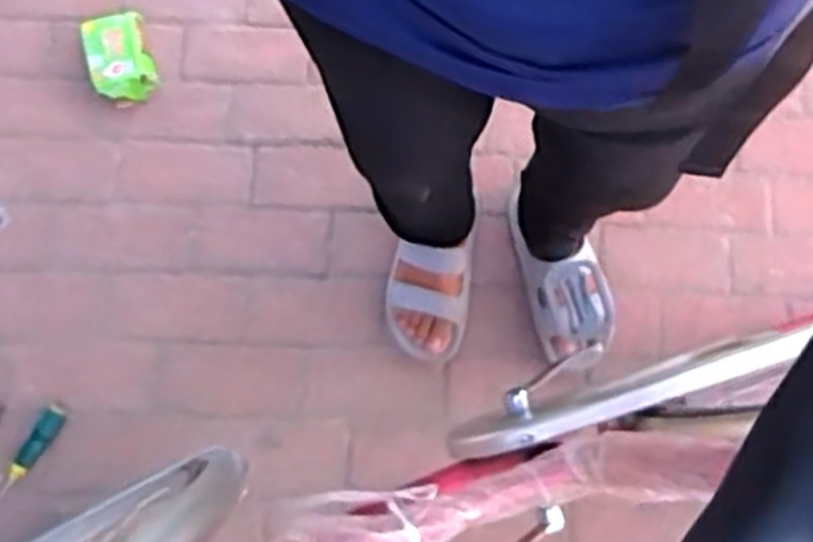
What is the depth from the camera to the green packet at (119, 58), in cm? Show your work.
Edge pixels: (108, 13), (131, 104)
Real size parallel to the image plane ≈ 13.9 cm
Size in the image = √((131 - 108)² + (104 - 13)²) = 94 px
Focal length ≈ 890 px
Depth = focal length × real size / size in the image = 890 × 13.9 / 94 = 131.6 cm
